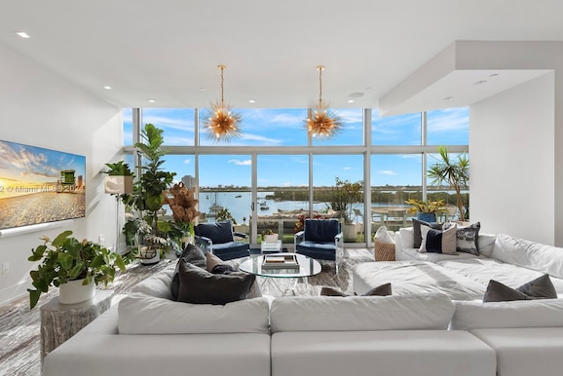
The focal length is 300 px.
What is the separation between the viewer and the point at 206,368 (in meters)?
1.29

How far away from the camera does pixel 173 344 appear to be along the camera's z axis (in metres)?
1.36

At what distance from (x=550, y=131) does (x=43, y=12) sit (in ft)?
18.0

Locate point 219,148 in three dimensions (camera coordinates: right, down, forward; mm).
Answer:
(-1356, -859, 6478)

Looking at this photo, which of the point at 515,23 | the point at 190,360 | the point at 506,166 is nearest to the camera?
the point at 190,360

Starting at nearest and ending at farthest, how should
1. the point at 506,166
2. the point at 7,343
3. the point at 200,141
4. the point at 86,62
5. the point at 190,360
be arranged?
the point at 190,360, the point at 7,343, the point at 86,62, the point at 506,166, the point at 200,141

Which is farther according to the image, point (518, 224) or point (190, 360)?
point (518, 224)

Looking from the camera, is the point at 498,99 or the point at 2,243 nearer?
the point at 2,243

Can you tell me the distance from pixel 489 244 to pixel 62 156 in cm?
603

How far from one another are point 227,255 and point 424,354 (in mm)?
3843

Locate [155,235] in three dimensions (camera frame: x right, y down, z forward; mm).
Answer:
(-2370, 885, 5520)

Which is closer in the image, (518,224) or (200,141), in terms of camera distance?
(518,224)

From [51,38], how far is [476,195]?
6245 mm

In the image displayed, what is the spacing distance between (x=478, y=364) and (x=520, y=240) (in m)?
3.22

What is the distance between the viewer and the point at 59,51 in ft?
11.1

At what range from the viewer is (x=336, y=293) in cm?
184

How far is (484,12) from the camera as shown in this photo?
2811mm

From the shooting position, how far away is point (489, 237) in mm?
4187

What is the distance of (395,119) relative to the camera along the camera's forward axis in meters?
6.65

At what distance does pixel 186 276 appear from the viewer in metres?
1.73

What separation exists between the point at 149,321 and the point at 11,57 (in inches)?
149

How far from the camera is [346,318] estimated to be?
1.52 metres

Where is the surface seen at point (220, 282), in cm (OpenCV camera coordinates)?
(-35, 53, 168)
